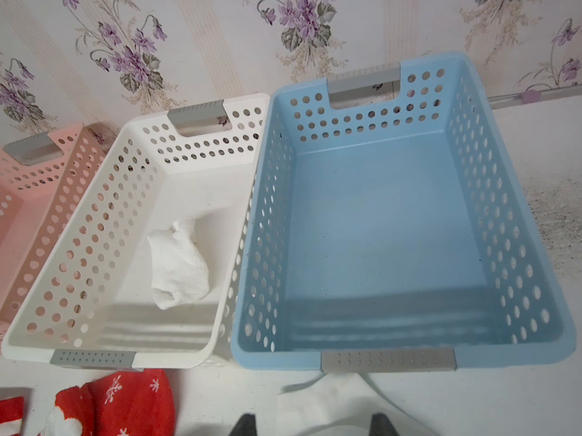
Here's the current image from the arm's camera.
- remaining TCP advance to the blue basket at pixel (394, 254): 211 millimeters
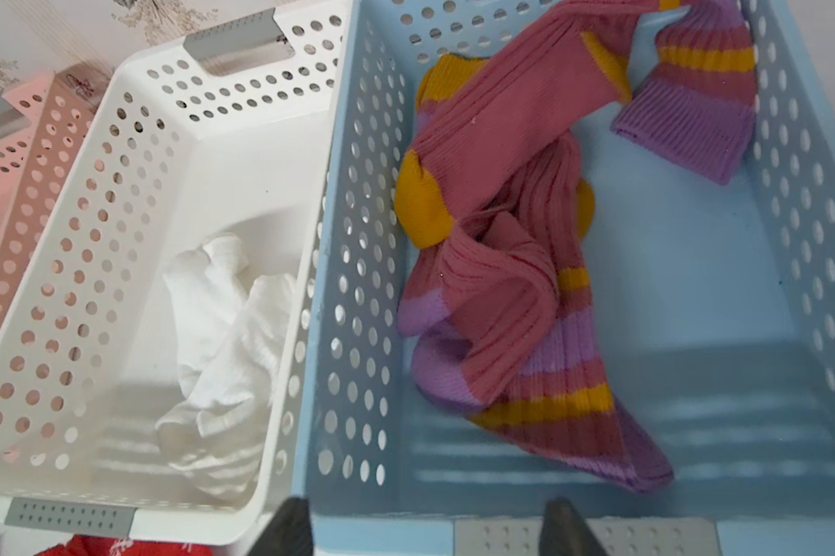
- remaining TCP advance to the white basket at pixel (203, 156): 368 millimeters
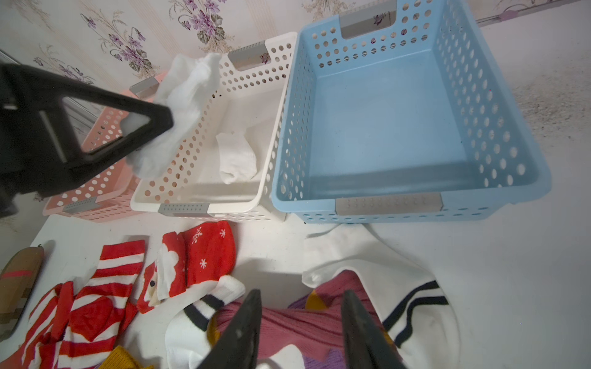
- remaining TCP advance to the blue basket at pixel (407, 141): 207 millimeters
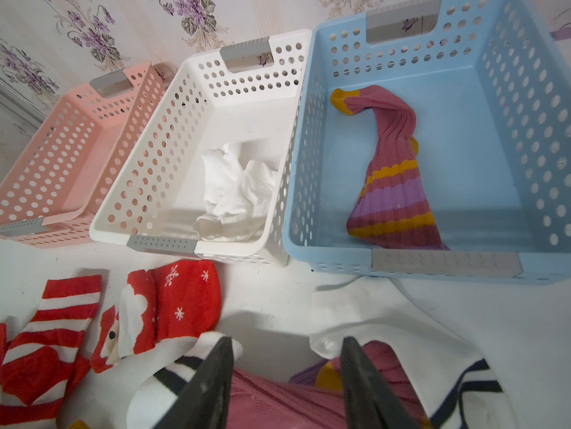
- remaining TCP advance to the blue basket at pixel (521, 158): 162 millimeters
